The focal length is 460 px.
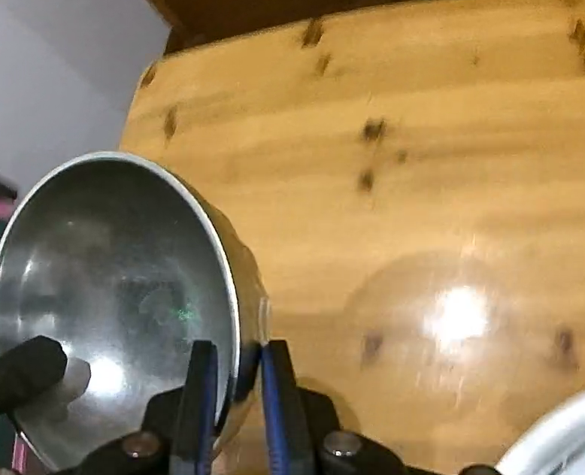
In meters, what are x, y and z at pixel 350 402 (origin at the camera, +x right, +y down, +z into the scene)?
(0.043, 0.116, 0.309)

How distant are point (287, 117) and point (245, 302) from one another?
330mm

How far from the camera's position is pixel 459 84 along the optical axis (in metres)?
0.371

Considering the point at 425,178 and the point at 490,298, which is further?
the point at 425,178

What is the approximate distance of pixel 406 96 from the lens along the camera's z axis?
38.7cm

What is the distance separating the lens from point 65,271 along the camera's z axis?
0.527 feet

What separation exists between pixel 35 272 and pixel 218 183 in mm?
275

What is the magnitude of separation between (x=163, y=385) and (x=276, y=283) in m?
0.212

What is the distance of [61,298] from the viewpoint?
161 millimetres

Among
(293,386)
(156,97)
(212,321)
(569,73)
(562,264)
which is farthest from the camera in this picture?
(156,97)

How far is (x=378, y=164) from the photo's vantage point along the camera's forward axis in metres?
0.372

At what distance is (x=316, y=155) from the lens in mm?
397

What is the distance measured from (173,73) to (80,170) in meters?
0.418

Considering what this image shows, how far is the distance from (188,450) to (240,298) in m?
0.049

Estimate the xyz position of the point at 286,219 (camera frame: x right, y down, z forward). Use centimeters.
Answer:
(-0.5, -1.5, 38.4)

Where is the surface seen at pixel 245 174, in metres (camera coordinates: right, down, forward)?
(-0.042, -0.057, 0.417)

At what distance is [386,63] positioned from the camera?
0.407 metres

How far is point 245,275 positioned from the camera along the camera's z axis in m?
0.127

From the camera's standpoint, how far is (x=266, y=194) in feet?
1.313

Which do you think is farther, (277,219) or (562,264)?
(277,219)

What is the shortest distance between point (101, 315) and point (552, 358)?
276mm

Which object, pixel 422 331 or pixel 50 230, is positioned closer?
pixel 50 230

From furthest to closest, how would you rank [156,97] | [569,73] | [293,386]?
[156,97] > [569,73] > [293,386]
